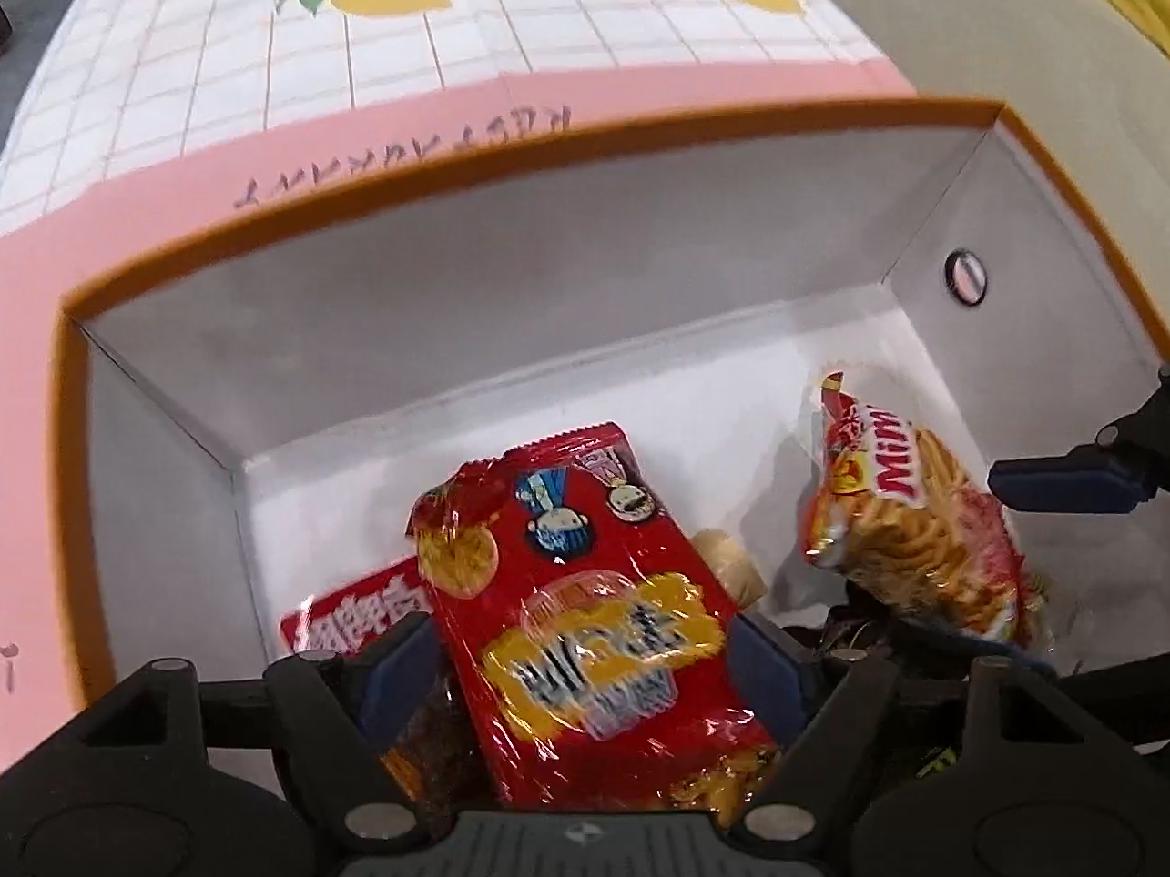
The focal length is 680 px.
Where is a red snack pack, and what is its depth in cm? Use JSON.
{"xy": [581, 617], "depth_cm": 17.1}
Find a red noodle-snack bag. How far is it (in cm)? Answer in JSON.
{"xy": [895, 518], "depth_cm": 17.2}
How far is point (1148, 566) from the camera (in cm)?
17.4
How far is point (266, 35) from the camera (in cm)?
32.9
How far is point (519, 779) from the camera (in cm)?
15.4
